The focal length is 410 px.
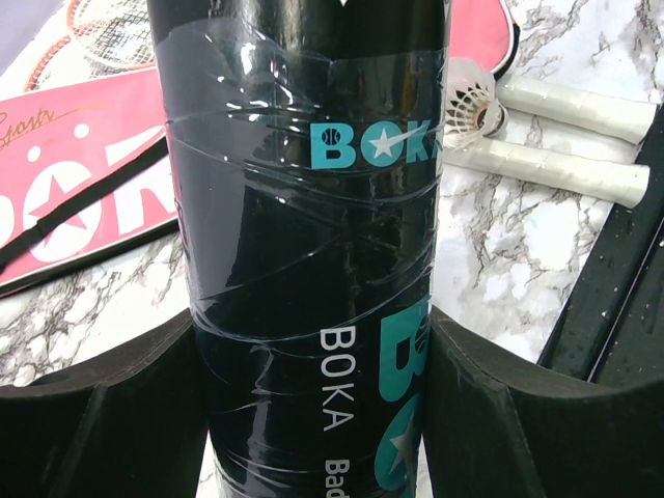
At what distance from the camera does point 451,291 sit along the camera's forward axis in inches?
12.27

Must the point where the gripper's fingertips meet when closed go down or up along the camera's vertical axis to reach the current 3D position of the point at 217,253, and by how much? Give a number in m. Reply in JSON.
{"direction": "up", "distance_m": 0.019}

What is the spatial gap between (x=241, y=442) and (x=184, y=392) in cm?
1.9

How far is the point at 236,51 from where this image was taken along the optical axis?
0.230 ft

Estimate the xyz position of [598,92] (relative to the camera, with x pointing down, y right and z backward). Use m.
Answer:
(-0.133, 0.218, -0.333)

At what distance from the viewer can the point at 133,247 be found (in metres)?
0.389

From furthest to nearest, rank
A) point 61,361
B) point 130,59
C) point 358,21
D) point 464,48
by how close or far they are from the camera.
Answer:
point 130,59, point 61,361, point 464,48, point 358,21

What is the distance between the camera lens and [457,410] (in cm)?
8.8

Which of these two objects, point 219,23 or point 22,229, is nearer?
point 219,23

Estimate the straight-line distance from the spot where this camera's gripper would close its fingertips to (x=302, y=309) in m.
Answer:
0.065

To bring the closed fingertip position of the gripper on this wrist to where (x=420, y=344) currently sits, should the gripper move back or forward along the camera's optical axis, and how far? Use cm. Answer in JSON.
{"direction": "back", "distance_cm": 4.6}

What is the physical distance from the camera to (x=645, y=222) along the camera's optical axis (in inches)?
11.67

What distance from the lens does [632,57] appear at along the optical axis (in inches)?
13.22

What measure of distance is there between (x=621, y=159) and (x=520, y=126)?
8.0 cm

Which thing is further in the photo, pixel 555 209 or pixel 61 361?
pixel 61 361

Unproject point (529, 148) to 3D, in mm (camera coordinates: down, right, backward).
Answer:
(-81, 150, -310)

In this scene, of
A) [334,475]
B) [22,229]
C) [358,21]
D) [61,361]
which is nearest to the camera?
[358,21]

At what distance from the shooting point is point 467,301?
12.07 inches

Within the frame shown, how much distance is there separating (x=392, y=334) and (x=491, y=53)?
303 mm

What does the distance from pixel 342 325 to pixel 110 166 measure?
405mm

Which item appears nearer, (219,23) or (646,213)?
(219,23)

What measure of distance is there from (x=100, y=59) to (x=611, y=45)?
53.7 cm

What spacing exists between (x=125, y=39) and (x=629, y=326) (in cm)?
58.8

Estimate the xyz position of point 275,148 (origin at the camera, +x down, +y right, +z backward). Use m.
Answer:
(-0.019, -0.011, -0.074)

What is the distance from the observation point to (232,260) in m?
0.084

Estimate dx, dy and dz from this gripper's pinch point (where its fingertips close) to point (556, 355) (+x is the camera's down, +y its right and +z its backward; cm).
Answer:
(5.2, 16.2, -13.4)

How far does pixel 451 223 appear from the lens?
0.328 m
